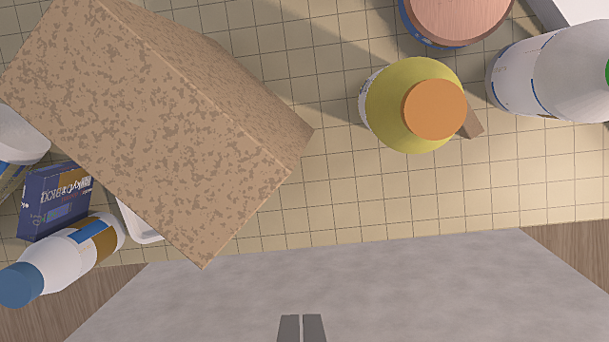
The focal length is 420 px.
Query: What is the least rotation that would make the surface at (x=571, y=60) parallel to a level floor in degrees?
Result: Approximately 59°.
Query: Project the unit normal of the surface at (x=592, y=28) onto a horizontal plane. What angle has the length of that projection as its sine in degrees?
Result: Approximately 59°.
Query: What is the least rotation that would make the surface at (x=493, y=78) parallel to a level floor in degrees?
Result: Approximately 90°.
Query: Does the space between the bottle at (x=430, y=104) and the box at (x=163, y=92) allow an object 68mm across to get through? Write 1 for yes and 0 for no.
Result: 0
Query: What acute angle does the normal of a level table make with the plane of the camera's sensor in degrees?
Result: Approximately 79°.
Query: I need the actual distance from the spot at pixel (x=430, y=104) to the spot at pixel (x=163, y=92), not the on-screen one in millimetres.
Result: Approximately 123mm.
